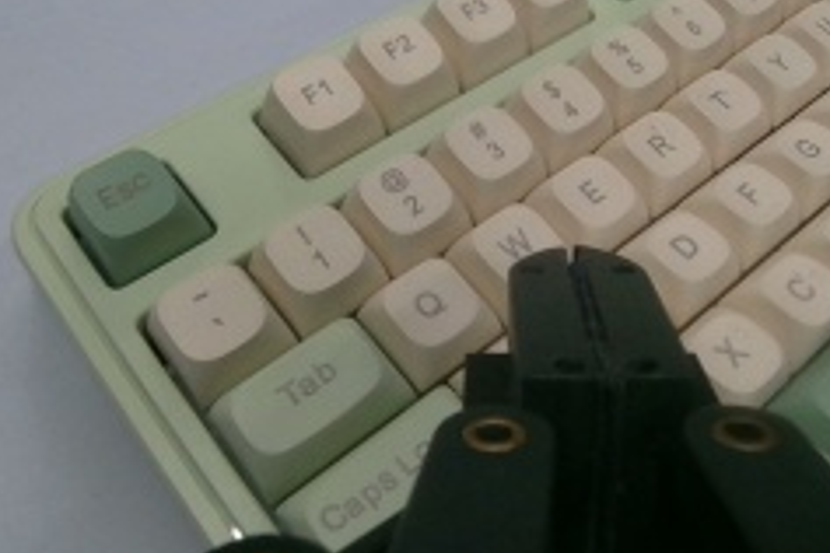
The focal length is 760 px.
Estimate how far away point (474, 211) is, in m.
0.14
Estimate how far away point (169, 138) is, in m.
0.14
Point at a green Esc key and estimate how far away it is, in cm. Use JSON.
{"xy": [138, 218], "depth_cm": 12.4}
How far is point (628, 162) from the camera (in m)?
0.14
